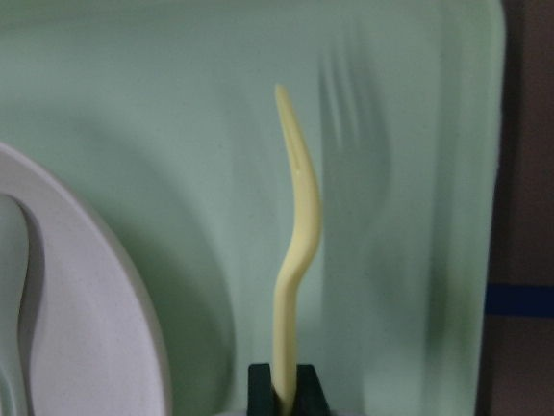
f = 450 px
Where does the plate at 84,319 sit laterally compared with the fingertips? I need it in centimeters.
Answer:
It's 8.0 centimeters to the left.
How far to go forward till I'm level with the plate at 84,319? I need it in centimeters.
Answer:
Close to 2.7 centimeters.
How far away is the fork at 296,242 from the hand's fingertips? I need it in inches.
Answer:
Distance is 2.2 inches.
